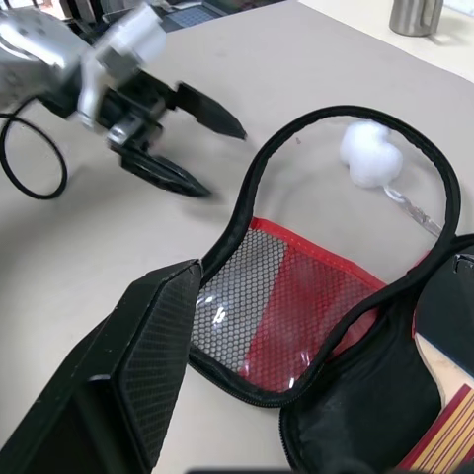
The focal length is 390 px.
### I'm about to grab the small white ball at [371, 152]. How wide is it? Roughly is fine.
44 mm

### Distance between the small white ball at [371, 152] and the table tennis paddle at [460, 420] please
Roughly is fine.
219 mm

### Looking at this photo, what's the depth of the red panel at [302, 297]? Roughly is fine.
282 mm

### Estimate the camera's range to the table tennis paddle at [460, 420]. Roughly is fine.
227 mm

